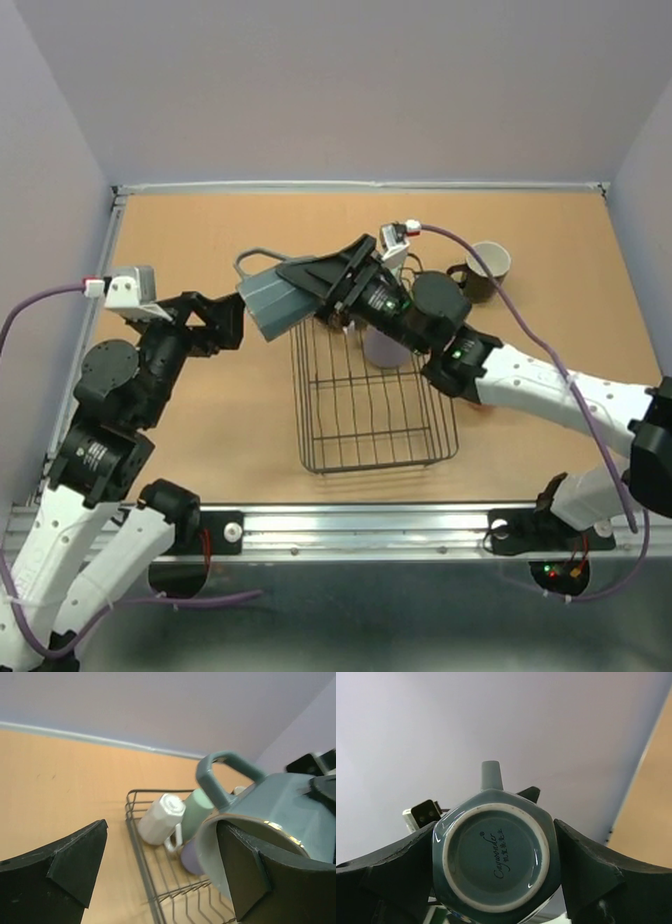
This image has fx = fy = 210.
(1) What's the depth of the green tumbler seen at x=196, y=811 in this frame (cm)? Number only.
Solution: 45.7
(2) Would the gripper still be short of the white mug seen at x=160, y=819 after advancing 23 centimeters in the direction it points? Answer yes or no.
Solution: no
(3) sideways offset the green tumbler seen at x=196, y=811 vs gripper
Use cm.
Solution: right: 6.8
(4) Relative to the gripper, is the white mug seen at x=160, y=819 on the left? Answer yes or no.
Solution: yes
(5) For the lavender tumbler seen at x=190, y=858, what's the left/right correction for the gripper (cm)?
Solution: right: 5.3
